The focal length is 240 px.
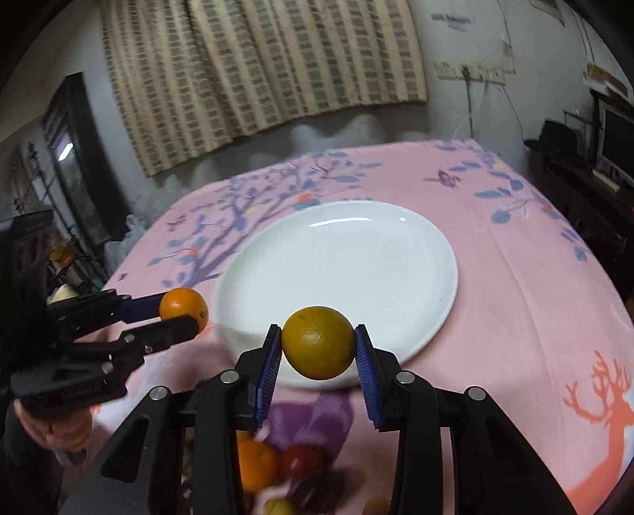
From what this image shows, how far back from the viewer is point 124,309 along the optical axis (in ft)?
0.462

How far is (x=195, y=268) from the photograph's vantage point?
1.196ft

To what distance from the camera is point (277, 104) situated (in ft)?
2.563

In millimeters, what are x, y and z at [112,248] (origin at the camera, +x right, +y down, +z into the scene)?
(-1093, -113, 947)

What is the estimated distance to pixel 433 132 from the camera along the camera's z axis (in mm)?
846

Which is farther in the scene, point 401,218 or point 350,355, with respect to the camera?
point 401,218

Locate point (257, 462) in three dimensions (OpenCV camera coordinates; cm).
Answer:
(-4.1, 12.8, 12.1)

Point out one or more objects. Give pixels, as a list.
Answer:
- dark cabinet (67, 166)

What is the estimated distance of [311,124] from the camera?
90.7 cm

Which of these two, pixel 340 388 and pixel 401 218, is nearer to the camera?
pixel 340 388

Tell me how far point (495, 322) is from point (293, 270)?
230 millimetres

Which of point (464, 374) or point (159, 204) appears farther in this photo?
point (159, 204)

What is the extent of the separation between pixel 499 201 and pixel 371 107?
790mm

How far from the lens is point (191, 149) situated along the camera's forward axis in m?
0.860

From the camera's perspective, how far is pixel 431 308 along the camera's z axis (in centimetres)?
19.4

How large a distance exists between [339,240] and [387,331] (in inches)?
5.77

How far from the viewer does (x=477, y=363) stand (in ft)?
0.508

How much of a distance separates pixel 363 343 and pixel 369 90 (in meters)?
0.865
